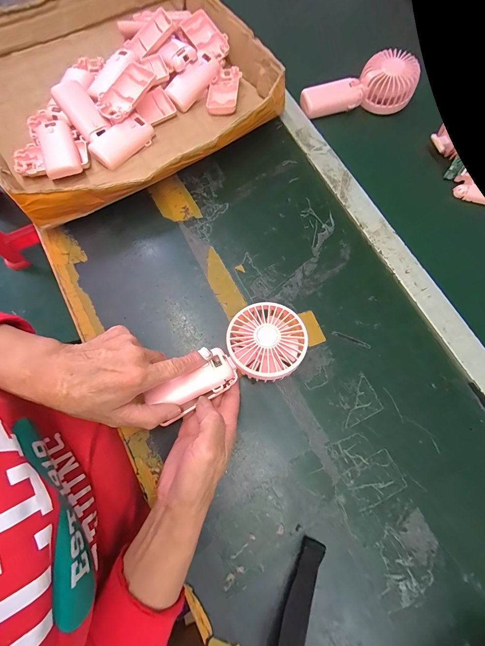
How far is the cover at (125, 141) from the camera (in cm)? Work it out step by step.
Opposite edges: (96, 159), (146, 122)
Actual size ≈ 9.1 cm
Size in the image = √((146 - 96)² + (159 - 122)²) = 62 px
Focal length ≈ 280 px
Depth = focal length · actual size / size in the image = 280 · 9.1 / 62 = 41.1 cm
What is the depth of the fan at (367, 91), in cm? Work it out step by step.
Opposite edges: (309, 119), (419, 63)
Actual size ≈ 19.4 cm
Size in the image = √((419 - 309)² + (119 - 63)²) = 123 px
Depth = focal length · actual size / size in the image = 280 · 19.4 / 123 = 44.2 cm
